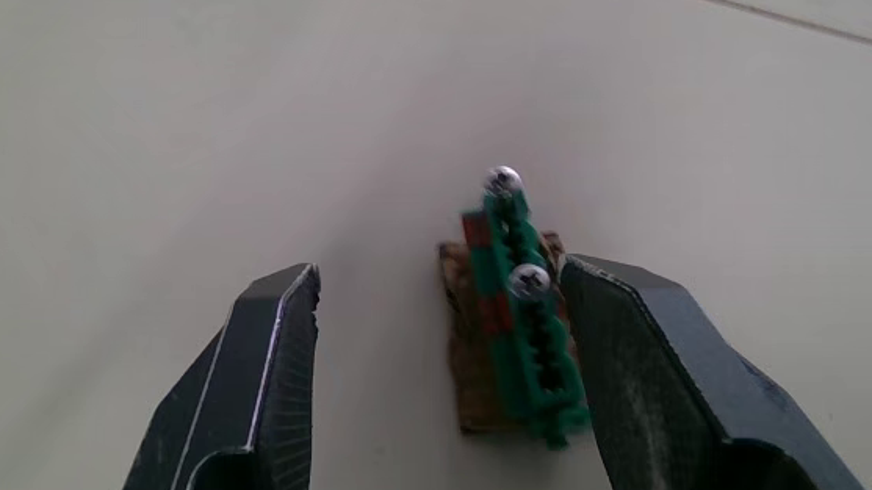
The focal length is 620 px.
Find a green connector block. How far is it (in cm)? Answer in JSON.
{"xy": [536, 368], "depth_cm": 10.2}
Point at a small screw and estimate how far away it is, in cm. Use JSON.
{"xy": [529, 279], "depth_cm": 11.0}
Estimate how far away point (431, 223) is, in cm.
13.3
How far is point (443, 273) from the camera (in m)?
0.126
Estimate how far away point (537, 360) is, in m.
0.103
